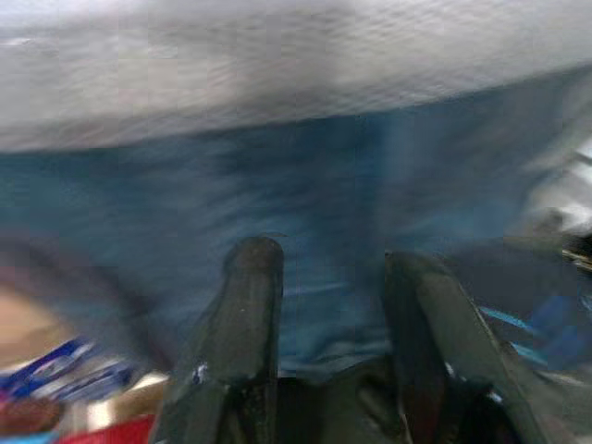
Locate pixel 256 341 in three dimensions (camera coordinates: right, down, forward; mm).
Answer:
(-7, 19, 61)

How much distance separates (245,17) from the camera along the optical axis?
0.146 m

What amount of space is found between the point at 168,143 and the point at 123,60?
53 mm

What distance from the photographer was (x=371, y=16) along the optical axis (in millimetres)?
159

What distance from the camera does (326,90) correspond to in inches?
7.47

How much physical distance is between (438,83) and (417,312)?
177mm

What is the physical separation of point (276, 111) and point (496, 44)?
120 millimetres

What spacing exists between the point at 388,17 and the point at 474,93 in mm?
98

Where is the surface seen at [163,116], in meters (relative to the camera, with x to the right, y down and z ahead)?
(-0.064, -0.050, 0.180)

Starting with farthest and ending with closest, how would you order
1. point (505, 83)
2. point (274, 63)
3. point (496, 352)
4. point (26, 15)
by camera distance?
1. point (505, 83)
2. point (274, 63)
3. point (26, 15)
4. point (496, 352)

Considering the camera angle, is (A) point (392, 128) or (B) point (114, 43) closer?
(B) point (114, 43)

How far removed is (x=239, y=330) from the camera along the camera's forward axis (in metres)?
0.061

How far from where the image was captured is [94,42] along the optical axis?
0.464 ft

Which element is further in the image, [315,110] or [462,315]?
[315,110]

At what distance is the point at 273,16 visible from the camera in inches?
5.83

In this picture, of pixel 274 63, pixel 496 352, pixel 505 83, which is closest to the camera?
pixel 496 352

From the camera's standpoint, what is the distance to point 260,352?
0.197 feet

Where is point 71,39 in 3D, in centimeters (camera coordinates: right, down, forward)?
(-8.3, -6.7, 13.9)

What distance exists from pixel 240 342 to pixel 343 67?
6.07 inches

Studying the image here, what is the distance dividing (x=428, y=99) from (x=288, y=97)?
0.289 ft

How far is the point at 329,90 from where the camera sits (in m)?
0.190

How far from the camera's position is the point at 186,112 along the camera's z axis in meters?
0.181

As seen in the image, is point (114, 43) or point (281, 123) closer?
point (114, 43)
